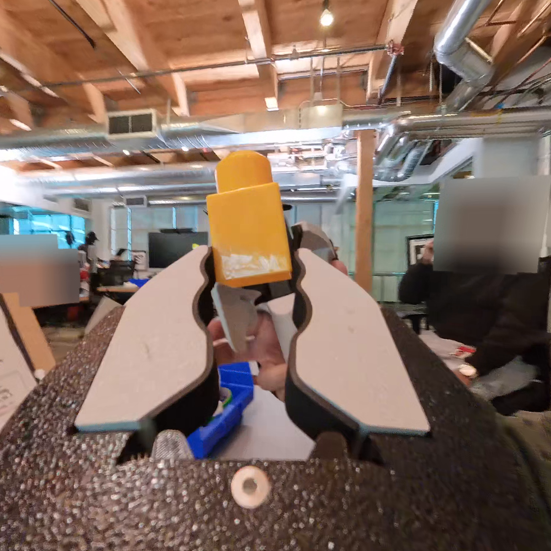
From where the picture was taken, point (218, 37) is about 325.5 centimeters away.
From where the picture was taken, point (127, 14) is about 277.1 centimeters away.
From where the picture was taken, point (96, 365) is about 7.0 centimeters away.
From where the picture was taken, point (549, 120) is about 328.8 centimeters away.
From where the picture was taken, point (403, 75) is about 390.6 centimeters away.
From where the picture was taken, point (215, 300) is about 18.9 centimeters away.
